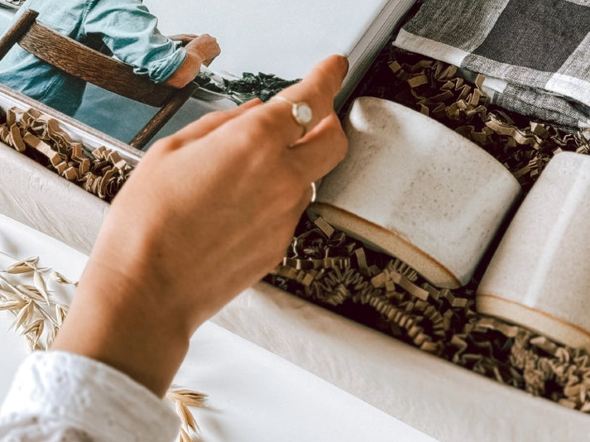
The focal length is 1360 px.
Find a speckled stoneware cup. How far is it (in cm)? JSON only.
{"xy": [414, 192], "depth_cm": 68.1}
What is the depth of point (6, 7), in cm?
74.2
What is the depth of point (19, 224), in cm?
75.6
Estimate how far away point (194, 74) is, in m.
0.722
